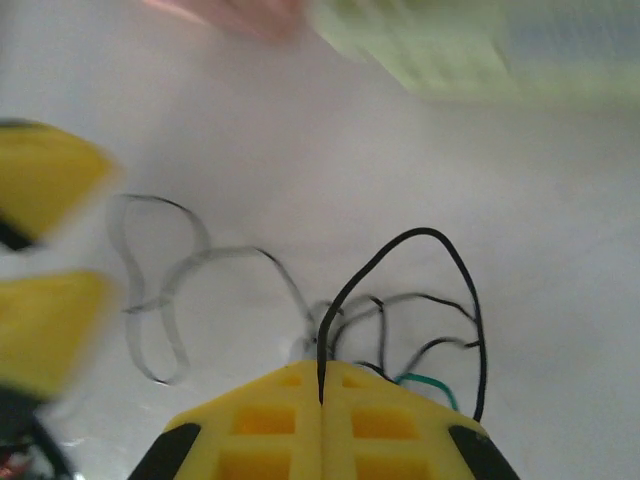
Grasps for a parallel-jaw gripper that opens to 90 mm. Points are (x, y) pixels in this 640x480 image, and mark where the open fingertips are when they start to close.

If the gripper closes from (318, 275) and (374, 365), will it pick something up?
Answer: Yes

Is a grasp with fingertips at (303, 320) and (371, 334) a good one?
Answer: Yes

